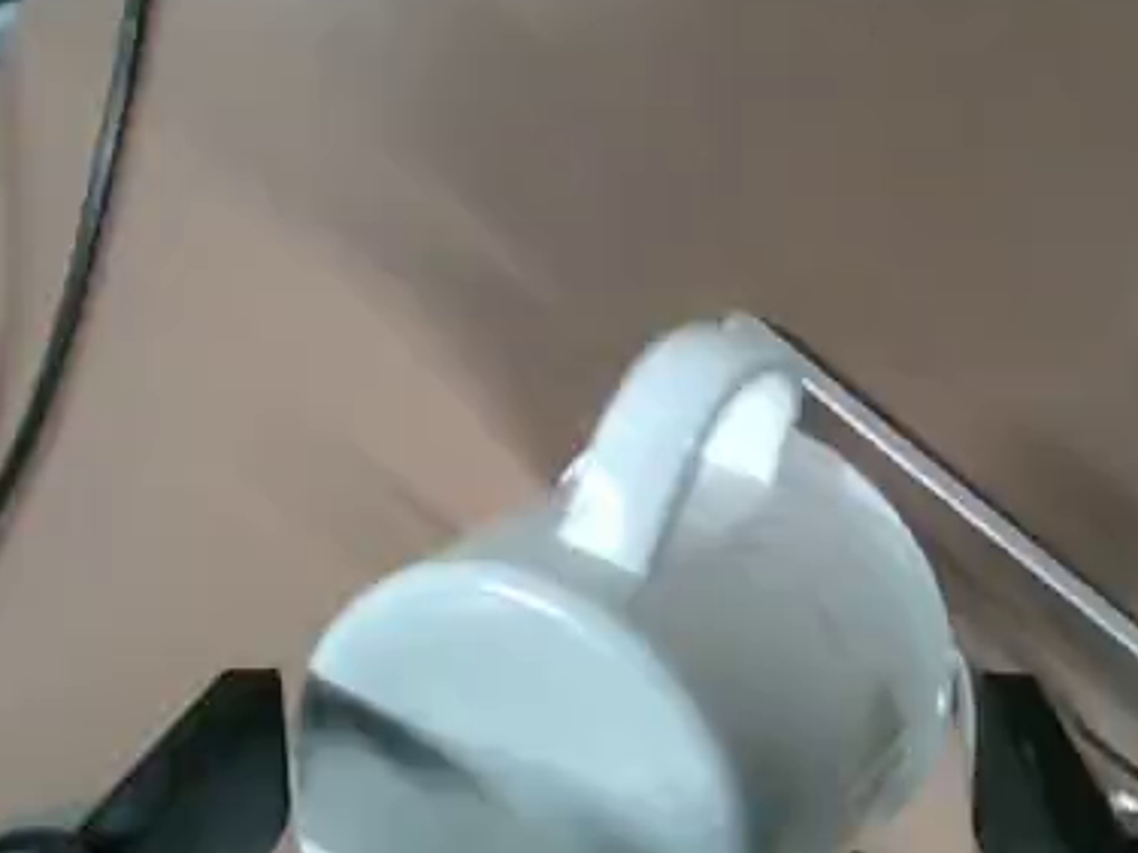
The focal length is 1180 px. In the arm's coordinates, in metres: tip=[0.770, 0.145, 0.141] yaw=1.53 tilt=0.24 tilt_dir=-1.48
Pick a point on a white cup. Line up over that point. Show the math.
White cup: pixel (634, 706)
Spot straight below the gripper: (636, 690)
Gap right in the image ≈ 0.006 m
Gap up in the image ≈ 0.007 m
Image right, in the arm's axes = (cos(yaw), sin(yaw)) = (cos(1.53), sin(1.53)) = (0.041, 0.999)
Image up, in the arm's axes = (-sin(yaw), cos(yaw)) = (-0.999, 0.041)
Move = gap right × image right + gap up × image up = 0.006 × (0.041, 0.999) + 0.007 × (-0.999, 0.041) = (-0.007, 0.006) m
Goal = tip + move = (0.770, 0.145) + (-0.007, 0.006) = (0.763, 0.151) m
Length of the move = √((-0.007)² + 0.006²) = 0.009 m
Lined up before the move (within 0.02 m)? 0.009 < 0.02, so yes
